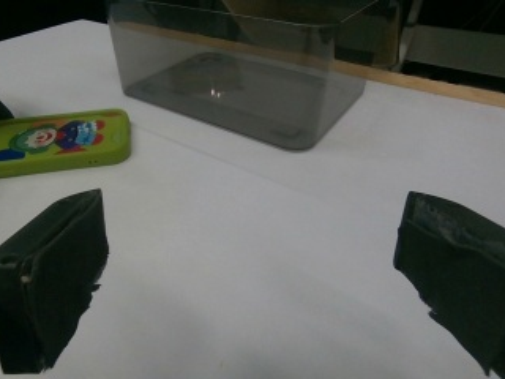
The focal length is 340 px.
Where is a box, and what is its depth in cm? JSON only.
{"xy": [229, 60], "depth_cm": 27.0}
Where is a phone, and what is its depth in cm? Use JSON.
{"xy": [33, 146], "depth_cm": 27.7}
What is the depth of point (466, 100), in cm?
34.9
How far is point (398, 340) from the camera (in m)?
0.160
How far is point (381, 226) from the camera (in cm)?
21.6
